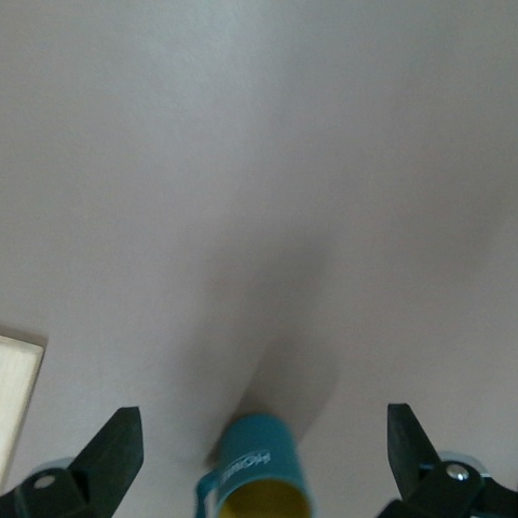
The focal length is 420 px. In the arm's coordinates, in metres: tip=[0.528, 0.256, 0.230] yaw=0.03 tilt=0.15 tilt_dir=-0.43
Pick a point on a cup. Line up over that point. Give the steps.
Cup: pixel (258, 469)
Where the gripper would land: (246, 282)
Error right in the picture ≈ 0.002 m
Error up in the picture ≈ -0.128 m
Picture right, in the arm's axes = (cos(yaw), sin(yaw)) = (cos(0.03), sin(0.03)) = (1.000, 0.030)
Picture up, in the arm's axes = (-sin(yaw), cos(yaw)) = (-0.030, 1.000)
Move = error right × picture right + error up × picture up = 0.002 × (1.000, 0.030) + (-0.128) × (-0.030, 1.000) = (0.006, -0.128) m
Target = tip + move = (0.528, 0.256) + (0.006, -0.128) = (0.534, 0.128) m
Distance to move = √(0.006² + (-0.128)²) = 0.128 m
Lined up before the move (within 0.02 m)? 0.128 ≥ 0.02, so no
